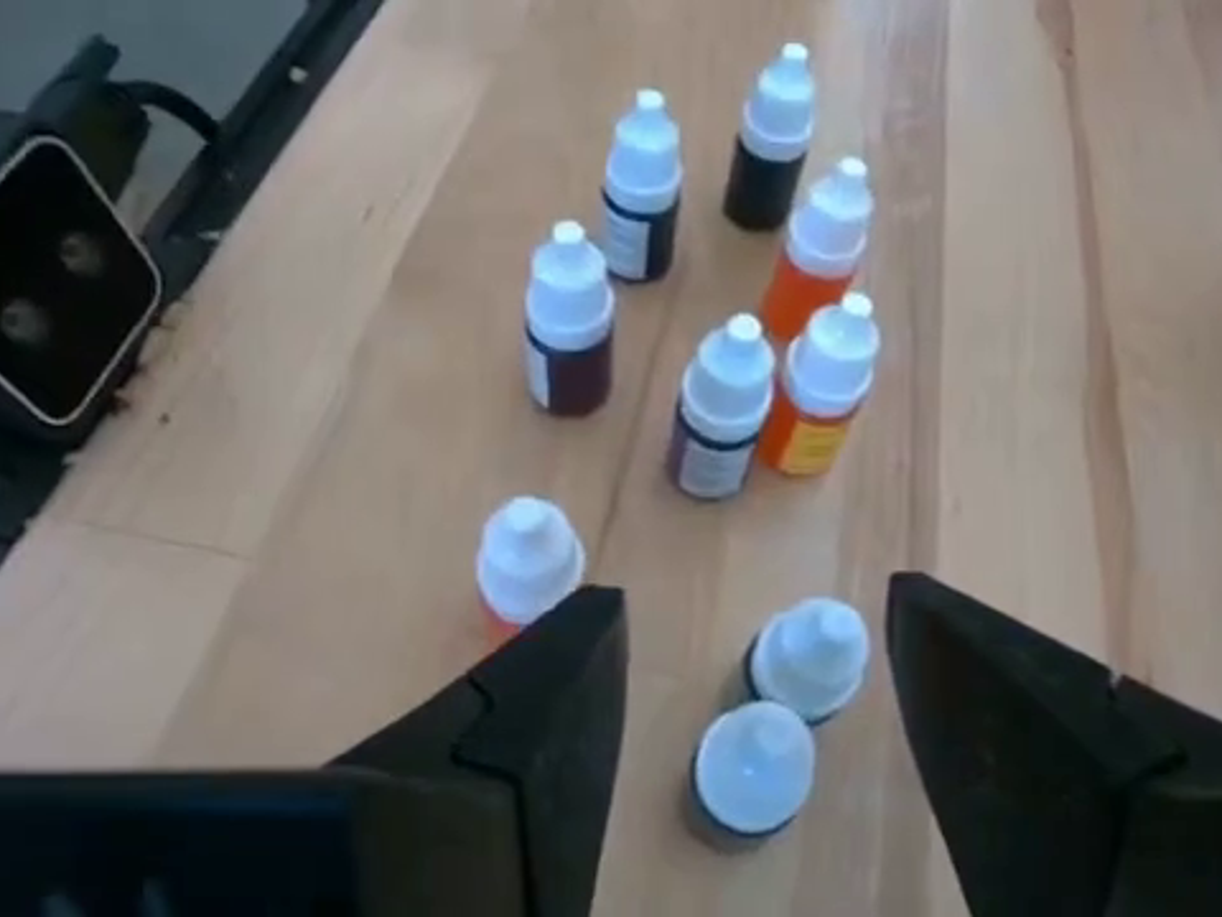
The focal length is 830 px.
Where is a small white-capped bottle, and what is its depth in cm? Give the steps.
Position in the image: (810, 648)
Edges: (762, 631), (862, 681)
Size in the image = sqrt((862 - 762)^2 + (681 - 631)^2) = 112 px
True size: about 1.7 cm
Distance from the camera = focal length * true size / size in the image = 830 * 1.7 / 112 = 12.6 cm
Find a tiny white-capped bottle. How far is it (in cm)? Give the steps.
Position in the image: (775, 126)
Edges: (741, 129), (808, 145)
Size in the image = sqrt((808 - 741)^2 + (145 - 129)^2) = 69 px
True size: about 1.7 cm
Distance from the camera = focal length * true size / size in the image = 830 * 1.7 / 69 = 20.4 cm
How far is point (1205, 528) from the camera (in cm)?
19.5
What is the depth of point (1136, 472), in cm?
20.1
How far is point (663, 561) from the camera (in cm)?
17.5
